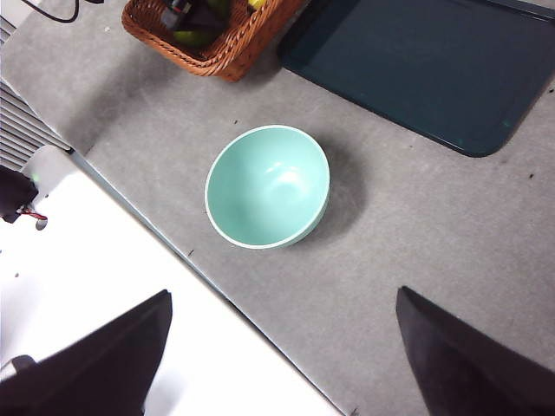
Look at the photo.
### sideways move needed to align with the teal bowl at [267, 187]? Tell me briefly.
1.8 cm to the left.

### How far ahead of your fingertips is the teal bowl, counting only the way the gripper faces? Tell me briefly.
Close to 27.9 cm.

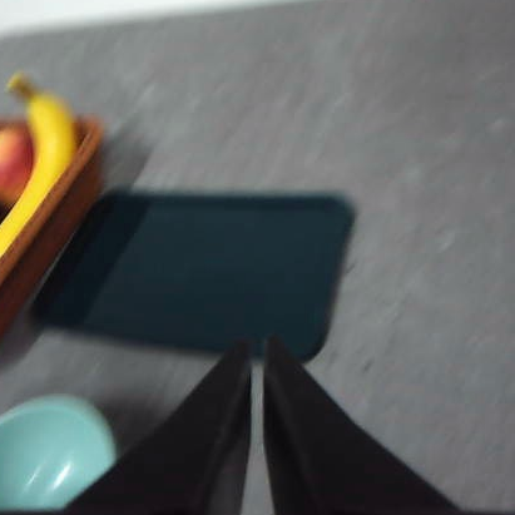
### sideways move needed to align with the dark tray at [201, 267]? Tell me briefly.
4.5 cm to the left.

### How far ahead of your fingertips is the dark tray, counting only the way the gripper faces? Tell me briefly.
Close to 32.7 cm.

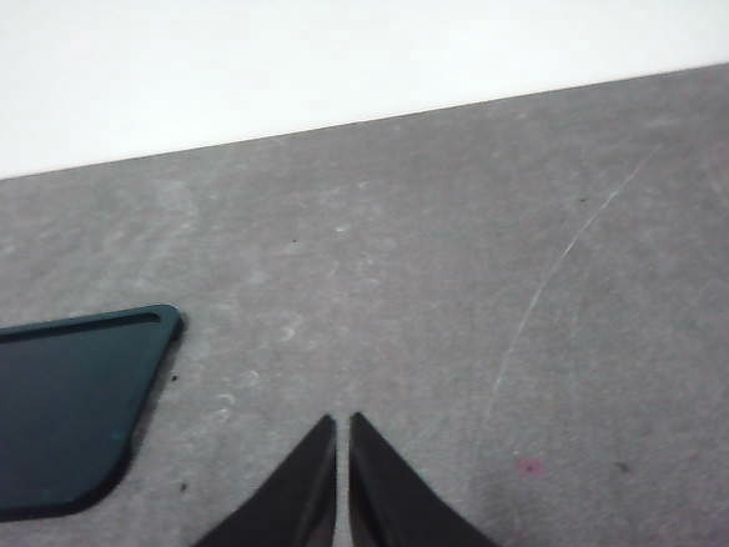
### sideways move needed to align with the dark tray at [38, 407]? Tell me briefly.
17.6 cm to the left.

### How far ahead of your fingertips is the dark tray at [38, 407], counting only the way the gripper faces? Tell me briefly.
Close to 18.0 cm.

